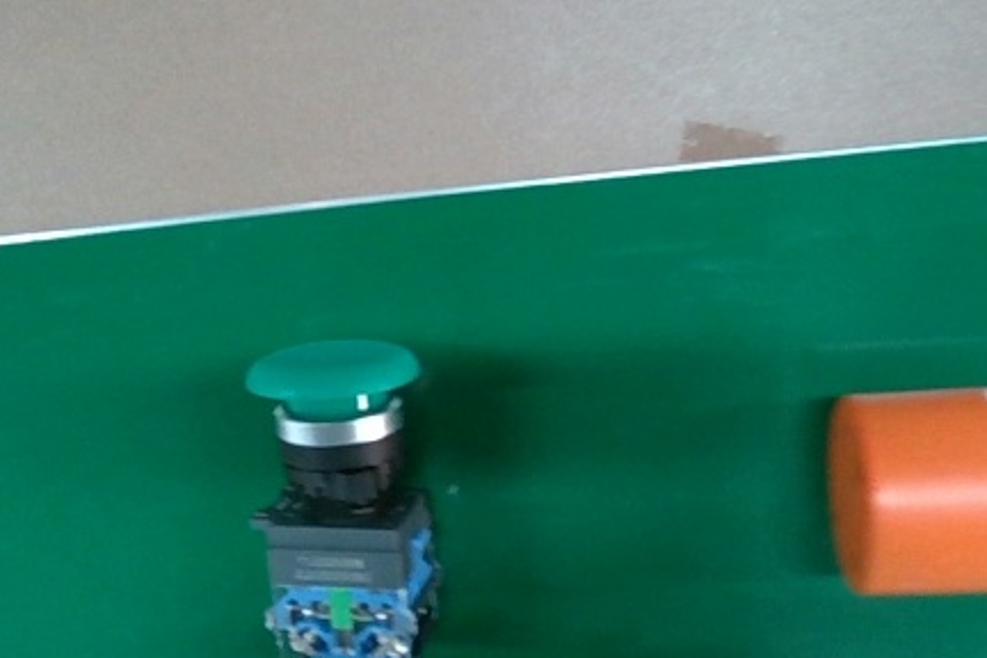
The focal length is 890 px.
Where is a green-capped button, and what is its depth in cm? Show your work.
Location: (325, 382)
Edges: (247, 381), (410, 381)
Apparent size = 410 - 247 = 163 px
True size: about 3.6 cm
Distance = focal length * true size / apparent size = 890 * 3.6 / 163 = 19.7 cm
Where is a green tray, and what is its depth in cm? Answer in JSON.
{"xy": [51, 446], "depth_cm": 22.8}
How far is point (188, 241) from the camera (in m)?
0.21
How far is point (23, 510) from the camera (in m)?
0.23
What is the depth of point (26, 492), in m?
0.23
